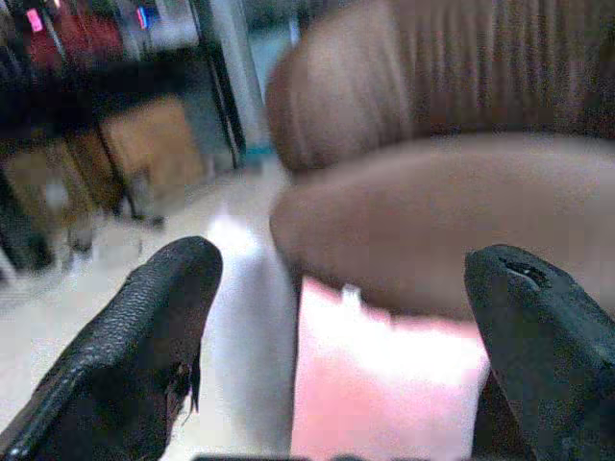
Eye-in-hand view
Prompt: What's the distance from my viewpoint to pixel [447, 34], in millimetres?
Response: 818

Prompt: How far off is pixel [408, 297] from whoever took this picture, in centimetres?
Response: 49.1

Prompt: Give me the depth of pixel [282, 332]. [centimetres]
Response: 63.6

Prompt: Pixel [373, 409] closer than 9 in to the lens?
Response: no

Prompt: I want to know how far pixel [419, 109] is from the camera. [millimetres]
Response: 866

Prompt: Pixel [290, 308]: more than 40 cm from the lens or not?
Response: yes

